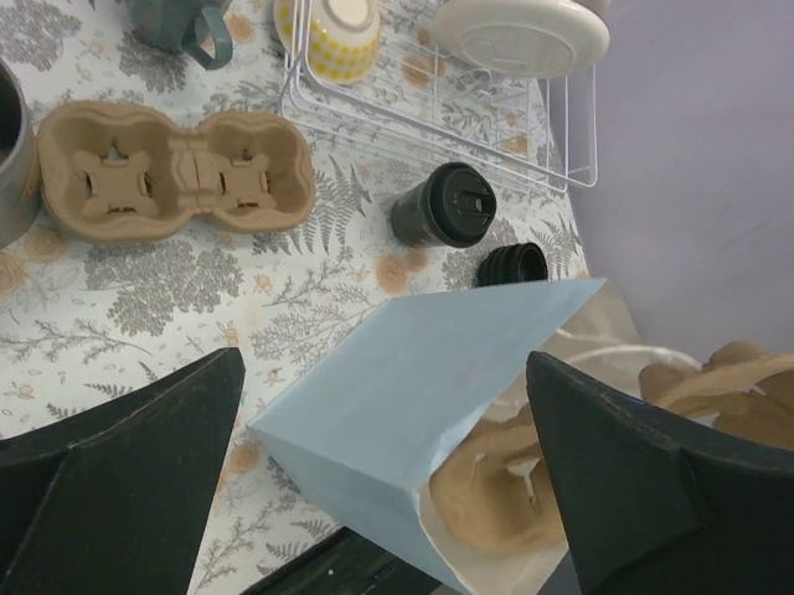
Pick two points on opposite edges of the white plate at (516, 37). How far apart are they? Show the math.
Actual size ≈ 19.8 cm
Opposite edges: (434, 39), (608, 39)
Size in pixels = 608 − 434 = 174 px
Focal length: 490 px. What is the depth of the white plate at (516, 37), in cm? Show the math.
Distance from the camera = focal length × actual size / size in pixels = 490 × 19.8 / 174 = 55.8 cm
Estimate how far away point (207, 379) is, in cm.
12.1
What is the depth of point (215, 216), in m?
0.407
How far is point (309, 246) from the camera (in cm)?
51.6
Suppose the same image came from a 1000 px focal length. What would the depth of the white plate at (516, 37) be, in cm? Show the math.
Distance from the camera = focal length × actual size / size in pixels = 1000 × 19.8 / 174 = 113.8 cm
